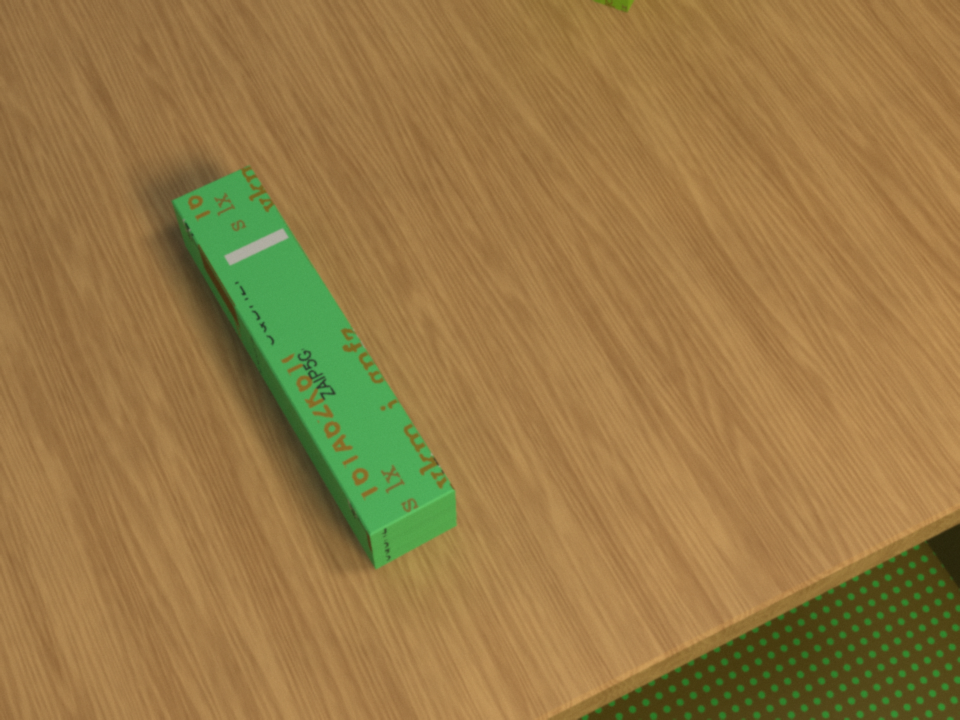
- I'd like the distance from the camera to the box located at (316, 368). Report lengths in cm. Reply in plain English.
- Maybe 65.8 cm.
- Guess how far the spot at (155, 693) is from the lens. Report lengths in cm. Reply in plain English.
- That's 62.8 cm.
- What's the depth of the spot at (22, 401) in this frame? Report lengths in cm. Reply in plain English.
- It's about 69.5 cm away.
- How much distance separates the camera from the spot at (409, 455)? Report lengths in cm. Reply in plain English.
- Close to 63.7 cm.
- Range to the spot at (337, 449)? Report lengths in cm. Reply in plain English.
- Somewhere near 63.9 cm.
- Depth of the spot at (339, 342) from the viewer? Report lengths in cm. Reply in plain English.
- 66.4 cm, roughly.
